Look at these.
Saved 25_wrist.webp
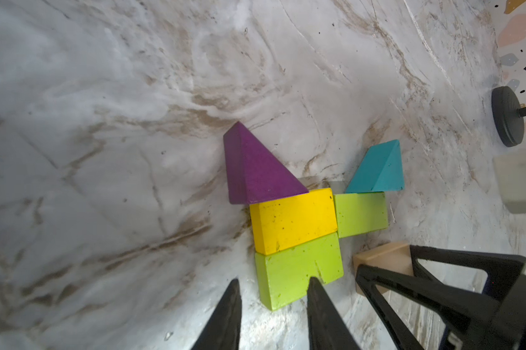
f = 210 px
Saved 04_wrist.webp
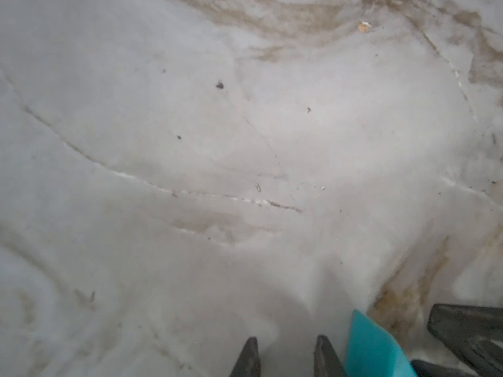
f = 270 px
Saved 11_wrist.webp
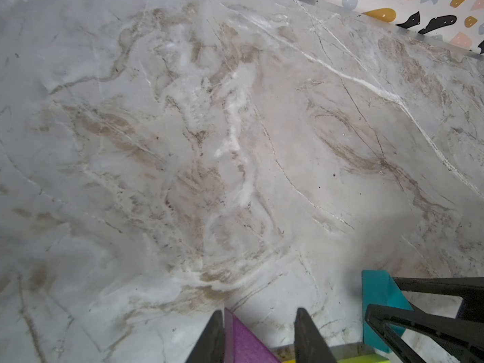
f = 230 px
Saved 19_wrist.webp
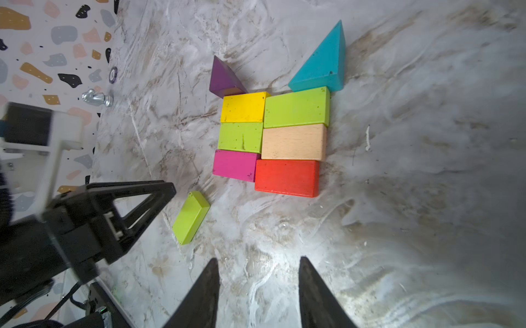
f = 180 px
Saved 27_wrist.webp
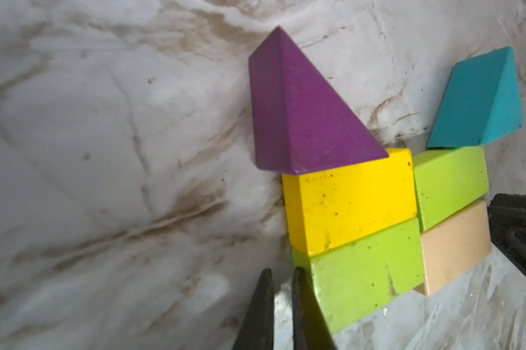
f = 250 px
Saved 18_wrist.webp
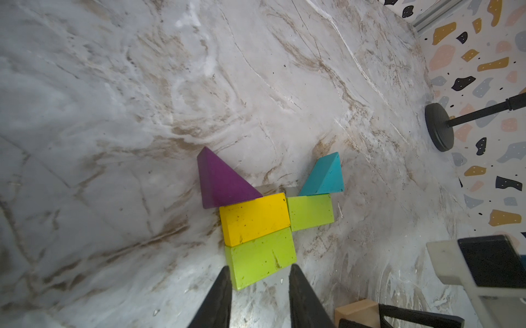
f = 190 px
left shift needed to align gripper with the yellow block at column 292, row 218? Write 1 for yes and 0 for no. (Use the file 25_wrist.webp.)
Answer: 0
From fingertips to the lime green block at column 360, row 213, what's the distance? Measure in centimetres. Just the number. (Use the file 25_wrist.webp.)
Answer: 10.0
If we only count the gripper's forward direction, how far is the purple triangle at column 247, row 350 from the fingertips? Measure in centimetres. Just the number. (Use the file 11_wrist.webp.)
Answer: 2.3
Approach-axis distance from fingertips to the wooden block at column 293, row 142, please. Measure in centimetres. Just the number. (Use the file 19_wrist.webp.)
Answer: 9.5
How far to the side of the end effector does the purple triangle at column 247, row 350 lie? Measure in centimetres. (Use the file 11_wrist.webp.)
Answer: left by 0.8
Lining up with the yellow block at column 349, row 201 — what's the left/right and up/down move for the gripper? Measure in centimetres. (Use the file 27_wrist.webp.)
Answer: right by 2.6, then up by 2.4
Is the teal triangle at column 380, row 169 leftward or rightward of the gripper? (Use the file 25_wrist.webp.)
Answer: right
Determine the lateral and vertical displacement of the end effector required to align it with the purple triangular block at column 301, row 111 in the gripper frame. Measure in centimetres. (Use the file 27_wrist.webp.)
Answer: right by 0.5, then up by 6.2
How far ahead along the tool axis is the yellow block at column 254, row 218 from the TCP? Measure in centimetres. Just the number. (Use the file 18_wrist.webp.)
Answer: 5.8
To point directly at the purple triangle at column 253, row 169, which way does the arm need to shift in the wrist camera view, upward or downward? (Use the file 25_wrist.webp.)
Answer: up
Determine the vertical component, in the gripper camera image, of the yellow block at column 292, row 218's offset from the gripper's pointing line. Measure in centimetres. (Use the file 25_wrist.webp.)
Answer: up by 0.1
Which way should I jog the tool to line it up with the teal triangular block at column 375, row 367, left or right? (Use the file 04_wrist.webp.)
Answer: right
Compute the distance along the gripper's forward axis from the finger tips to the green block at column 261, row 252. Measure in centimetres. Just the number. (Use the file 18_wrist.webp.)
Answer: 4.4
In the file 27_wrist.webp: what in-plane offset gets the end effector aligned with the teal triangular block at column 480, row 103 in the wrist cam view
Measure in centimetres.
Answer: right by 10.1, then up by 4.7
